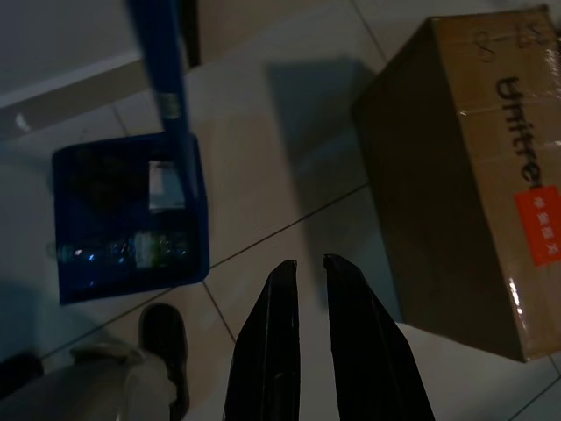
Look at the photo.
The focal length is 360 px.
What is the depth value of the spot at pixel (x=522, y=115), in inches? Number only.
18.4

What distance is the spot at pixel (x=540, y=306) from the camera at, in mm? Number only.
449

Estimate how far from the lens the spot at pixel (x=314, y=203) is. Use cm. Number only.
71.9

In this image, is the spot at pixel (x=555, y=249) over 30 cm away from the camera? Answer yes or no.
Yes.

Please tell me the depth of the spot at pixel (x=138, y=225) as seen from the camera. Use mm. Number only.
627

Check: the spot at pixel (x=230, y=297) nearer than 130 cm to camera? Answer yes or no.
Yes.

